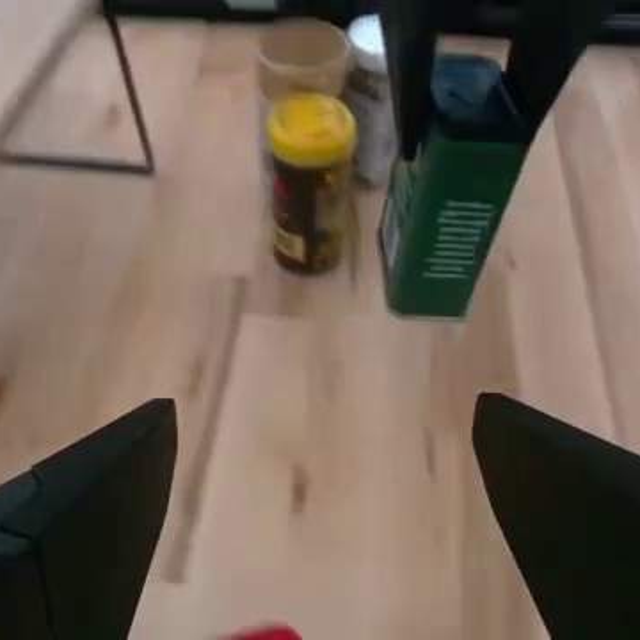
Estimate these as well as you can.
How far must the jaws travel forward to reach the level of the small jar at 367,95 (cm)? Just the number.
30.7
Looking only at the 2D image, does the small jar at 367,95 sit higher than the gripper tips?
yes
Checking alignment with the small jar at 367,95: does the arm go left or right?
right
